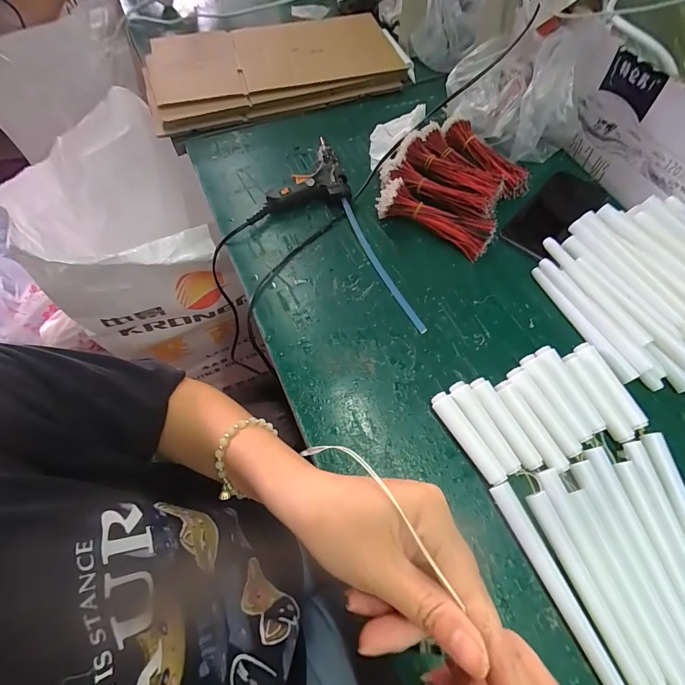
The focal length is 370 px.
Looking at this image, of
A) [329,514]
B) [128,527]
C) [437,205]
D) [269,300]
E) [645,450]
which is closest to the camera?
[329,514]

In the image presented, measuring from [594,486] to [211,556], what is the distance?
0.33 meters

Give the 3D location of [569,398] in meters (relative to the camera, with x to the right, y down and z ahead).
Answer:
(0.212, 0.053, 0.345)

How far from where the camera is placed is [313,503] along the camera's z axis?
19.5 cm

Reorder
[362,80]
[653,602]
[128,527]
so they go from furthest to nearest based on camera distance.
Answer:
[362,80], [653,602], [128,527]

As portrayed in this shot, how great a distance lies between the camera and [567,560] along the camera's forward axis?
0.29 meters

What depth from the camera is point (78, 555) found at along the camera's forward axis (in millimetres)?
193

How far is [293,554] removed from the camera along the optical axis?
0.50m

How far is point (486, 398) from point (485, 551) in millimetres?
128

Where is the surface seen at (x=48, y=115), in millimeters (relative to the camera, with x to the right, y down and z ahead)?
(-767, -592, 966)

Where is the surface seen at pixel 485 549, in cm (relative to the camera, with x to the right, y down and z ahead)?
(11.6, 16.8, 30.0)

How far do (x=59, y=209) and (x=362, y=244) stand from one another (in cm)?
46.9

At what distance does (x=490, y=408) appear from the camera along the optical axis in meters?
0.34

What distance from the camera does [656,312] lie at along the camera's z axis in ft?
1.21

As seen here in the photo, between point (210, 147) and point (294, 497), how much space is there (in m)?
0.55

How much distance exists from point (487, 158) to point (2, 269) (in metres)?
1.37

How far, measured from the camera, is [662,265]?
15.19 inches

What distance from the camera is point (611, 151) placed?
0.46 m

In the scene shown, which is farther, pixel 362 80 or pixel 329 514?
pixel 362 80

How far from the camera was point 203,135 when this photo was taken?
55.8 cm

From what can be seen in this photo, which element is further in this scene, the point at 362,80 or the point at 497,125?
the point at 362,80

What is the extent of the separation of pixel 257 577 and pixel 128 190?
59.2 cm

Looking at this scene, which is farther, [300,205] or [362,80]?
[362,80]
